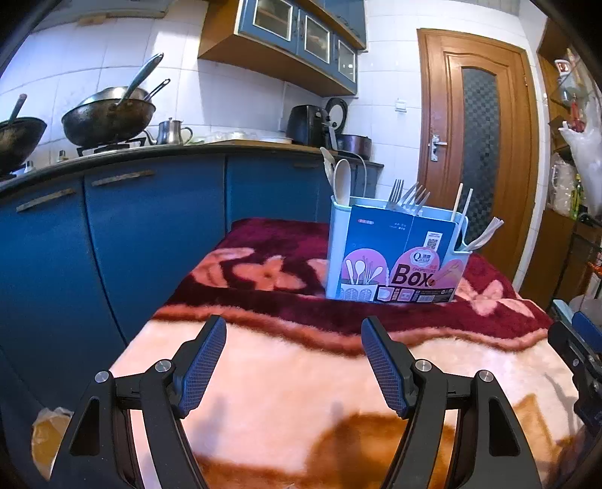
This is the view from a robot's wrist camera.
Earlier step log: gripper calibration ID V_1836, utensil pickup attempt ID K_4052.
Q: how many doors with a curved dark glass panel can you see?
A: There is one.
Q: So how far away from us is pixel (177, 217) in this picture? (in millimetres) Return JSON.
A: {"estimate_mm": 517}
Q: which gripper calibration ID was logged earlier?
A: V_1836
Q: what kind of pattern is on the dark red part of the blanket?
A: pink flower shapes
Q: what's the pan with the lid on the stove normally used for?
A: It's normally used for cooking food.
